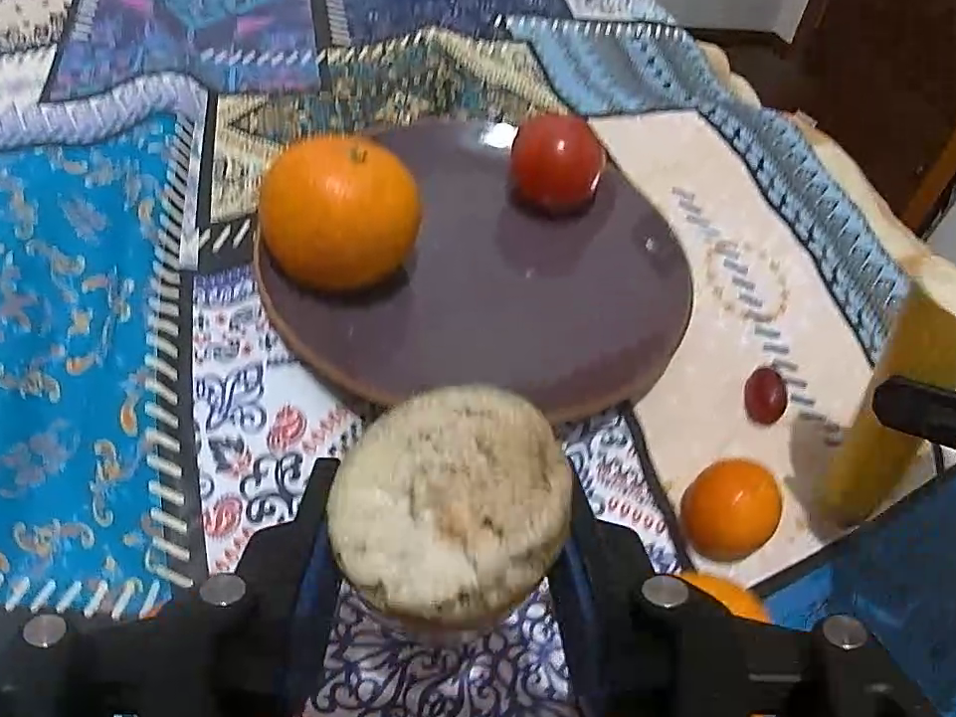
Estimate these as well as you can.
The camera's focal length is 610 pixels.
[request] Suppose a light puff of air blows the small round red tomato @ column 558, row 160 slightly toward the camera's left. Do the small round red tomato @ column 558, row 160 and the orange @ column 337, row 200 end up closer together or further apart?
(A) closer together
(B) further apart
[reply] (A)
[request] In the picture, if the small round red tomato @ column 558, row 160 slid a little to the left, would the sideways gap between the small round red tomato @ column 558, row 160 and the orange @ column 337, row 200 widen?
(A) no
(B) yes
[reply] (A)
